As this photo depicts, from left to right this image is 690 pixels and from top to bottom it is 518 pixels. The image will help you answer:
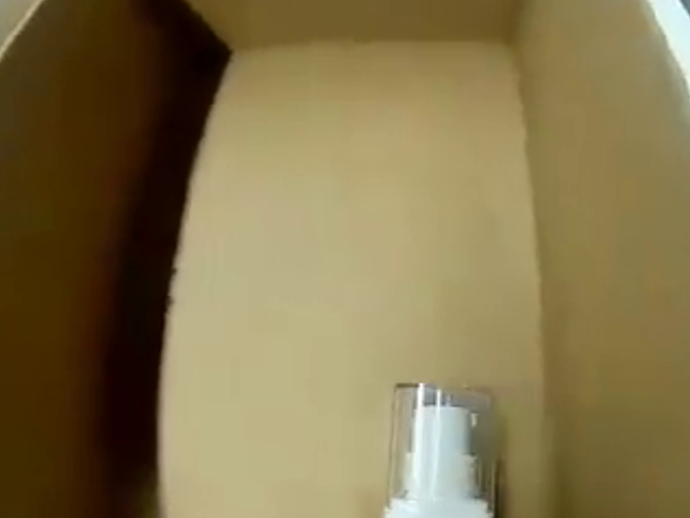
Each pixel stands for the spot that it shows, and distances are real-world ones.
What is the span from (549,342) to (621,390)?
0.157 feet

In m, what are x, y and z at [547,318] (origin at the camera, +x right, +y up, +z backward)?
(0.060, -0.016, -0.127)

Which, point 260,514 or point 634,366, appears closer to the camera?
point 634,366

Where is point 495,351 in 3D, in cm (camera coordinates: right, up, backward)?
(4.4, -2.7, -12.8)

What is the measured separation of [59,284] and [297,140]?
0.308ft

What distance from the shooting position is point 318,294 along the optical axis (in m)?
0.142

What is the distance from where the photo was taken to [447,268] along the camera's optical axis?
140mm

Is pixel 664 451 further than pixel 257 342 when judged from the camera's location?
No

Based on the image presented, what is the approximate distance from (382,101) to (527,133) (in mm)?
55

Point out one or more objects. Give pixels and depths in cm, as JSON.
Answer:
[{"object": "shoe box", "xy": [42, 392], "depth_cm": 10.4}]

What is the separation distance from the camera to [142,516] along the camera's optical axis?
0.400 feet

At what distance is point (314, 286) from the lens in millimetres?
143

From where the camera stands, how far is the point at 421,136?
161 mm

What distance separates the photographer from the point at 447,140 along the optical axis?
0.160m

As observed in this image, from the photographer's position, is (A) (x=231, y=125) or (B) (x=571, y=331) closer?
(B) (x=571, y=331)

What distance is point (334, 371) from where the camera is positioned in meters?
0.132

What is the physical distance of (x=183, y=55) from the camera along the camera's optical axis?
178 millimetres

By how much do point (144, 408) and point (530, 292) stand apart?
0.423 ft
